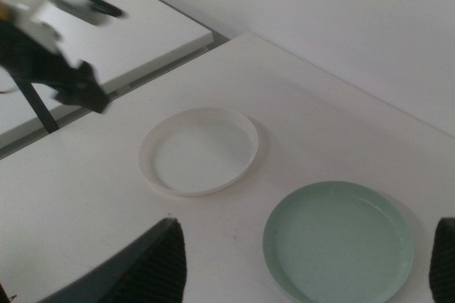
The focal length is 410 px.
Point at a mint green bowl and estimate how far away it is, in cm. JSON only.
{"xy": [338, 240], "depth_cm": 53.0}
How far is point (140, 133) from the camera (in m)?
0.688
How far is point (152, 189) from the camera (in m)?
0.599
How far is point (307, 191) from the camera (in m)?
0.576
